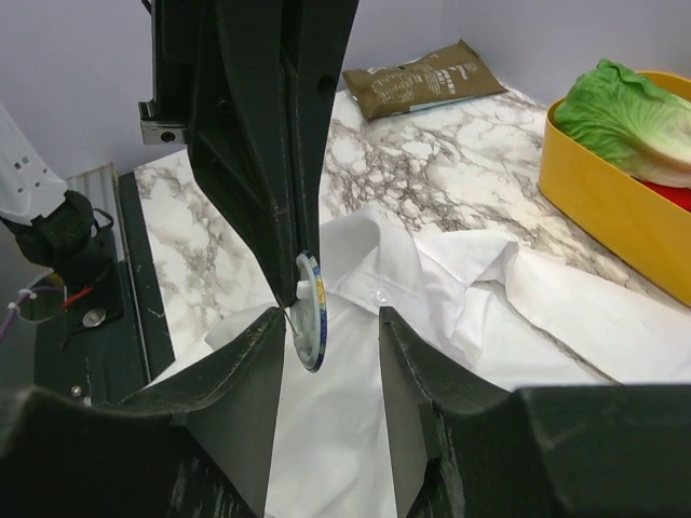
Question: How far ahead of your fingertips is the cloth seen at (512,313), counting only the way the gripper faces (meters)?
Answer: 0.180 m

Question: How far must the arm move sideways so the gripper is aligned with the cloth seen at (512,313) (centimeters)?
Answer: Right by 19.3 cm

